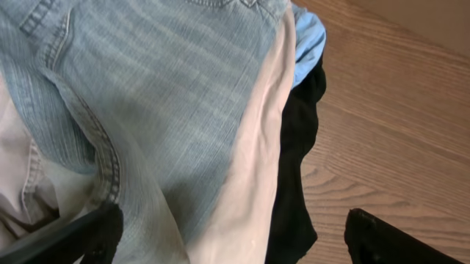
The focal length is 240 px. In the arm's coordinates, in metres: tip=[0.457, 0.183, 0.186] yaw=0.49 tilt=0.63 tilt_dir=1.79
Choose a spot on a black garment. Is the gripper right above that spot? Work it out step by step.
Black garment: pixel (292, 235)
Where the gripper would land: (207, 188)
Error right in the picture ≈ 0.103 m
Error up in the picture ≈ -0.057 m
Picture right, in the arm's axes = (cos(yaw), sin(yaw)) = (cos(0.49), sin(0.49)) = (0.882, 0.471)
Picture up, in the arm's axes = (-sin(yaw), cos(yaw)) = (-0.471, 0.882)
Move = error right · picture right + error up · picture up = 0.103 · (0.882, 0.471) + (-0.057) · (-0.471, 0.882) = (0.118, -0.002) m
New position = tip + move = (0.457, 0.183) + (0.118, -0.002) = (0.575, 0.181) m
Length of the move = √(0.118² + (-0.002)²) = 0.118 m
Lined up (within 0.02 m)? 0.118 ≥ 0.02, so no
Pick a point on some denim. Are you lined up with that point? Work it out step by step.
Denim: pixel (129, 72)
Where the gripper would land: (207, 188)
Error right in the picture ≈ -0.076 m
Error up in the picture ≈ 0.108 m
Picture right, in the arm's axes = (cos(yaw), sin(yaw)) = (cos(0.49), sin(0.49)) = (0.882, 0.471)
Picture up, in the arm's axes = (-sin(yaw), cos(yaw)) = (-0.471, 0.882)
Move = error right · picture right + error up · picture up = -0.076 · (0.882, 0.471) + 0.108 · (-0.471, 0.882) = (-0.118, 0.059) m
New position = tip + move = (0.457, 0.183) + (-0.118, 0.059) = (0.339, 0.242) m
Length of the move = √((-0.118)² + 0.059²) = 0.132 m
Lined up (within 0.02 m)? 0.132 ≥ 0.02, so no
